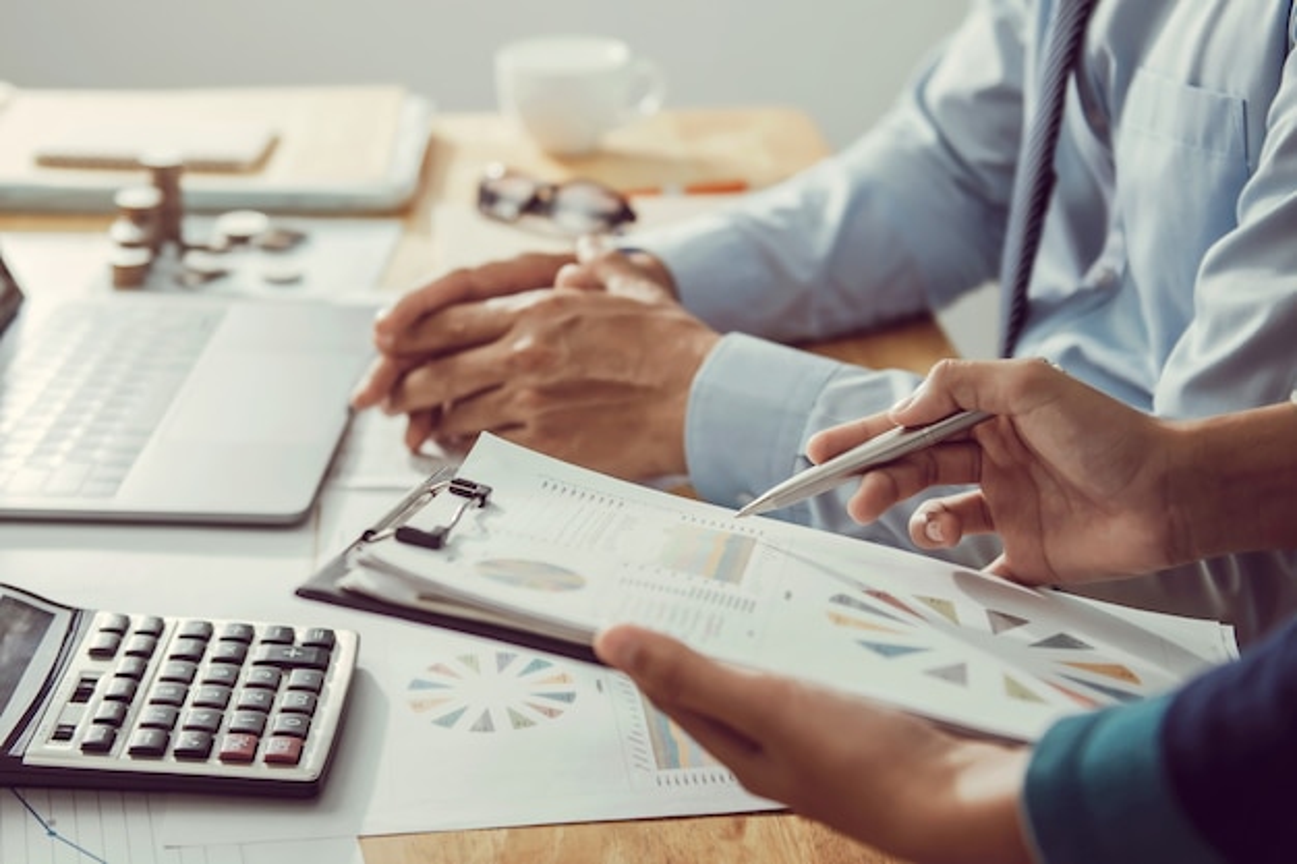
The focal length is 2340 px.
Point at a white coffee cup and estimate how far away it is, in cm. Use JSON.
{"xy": [574, 90], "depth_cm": 147.4}
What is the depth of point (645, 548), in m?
0.83
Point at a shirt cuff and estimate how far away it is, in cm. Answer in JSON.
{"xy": [751, 417], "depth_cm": 103.9}
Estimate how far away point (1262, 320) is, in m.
0.96
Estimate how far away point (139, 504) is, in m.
0.99
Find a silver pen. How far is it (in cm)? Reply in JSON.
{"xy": [860, 461], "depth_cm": 88.8}
